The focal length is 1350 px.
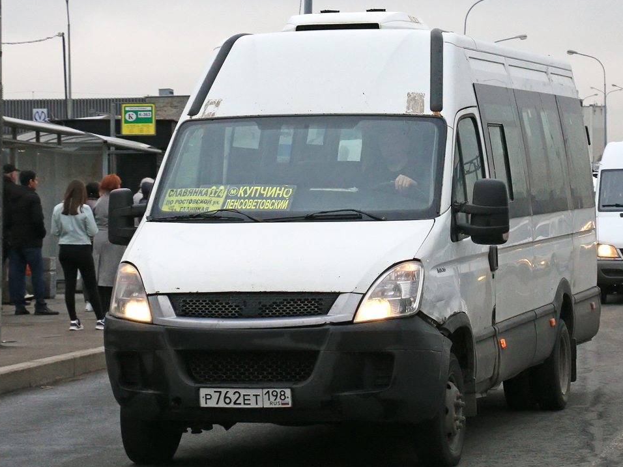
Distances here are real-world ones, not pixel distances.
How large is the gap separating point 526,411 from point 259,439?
7.43 ft

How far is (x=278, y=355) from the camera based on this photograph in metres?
6.73

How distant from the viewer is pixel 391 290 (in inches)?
266

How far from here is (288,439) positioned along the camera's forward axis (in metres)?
8.48

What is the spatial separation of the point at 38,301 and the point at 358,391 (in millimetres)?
11577

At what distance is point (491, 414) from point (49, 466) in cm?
344

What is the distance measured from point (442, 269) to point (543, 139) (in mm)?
3144

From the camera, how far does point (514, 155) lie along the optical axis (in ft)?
29.6

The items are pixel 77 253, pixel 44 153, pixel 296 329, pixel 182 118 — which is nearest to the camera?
pixel 296 329

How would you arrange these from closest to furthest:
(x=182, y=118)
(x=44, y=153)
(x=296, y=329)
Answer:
(x=296, y=329), (x=182, y=118), (x=44, y=153)

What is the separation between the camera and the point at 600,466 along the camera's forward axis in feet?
24.0

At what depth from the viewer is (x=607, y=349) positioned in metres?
14.1

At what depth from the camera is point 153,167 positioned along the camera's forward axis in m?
41.7

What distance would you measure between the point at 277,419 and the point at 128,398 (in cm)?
83

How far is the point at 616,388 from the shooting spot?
1087cm

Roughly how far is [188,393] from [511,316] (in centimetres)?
257

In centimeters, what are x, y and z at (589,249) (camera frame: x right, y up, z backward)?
(231, -13, -1119)

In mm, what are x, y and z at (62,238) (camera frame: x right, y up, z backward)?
(-2865, -60, -15657)

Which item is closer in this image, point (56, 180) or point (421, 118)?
point (421, 118)

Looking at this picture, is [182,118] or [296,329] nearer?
[296,329]

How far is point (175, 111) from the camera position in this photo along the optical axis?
242 ft

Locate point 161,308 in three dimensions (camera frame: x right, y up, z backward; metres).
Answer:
(-0.76, -0.38, -6.91)
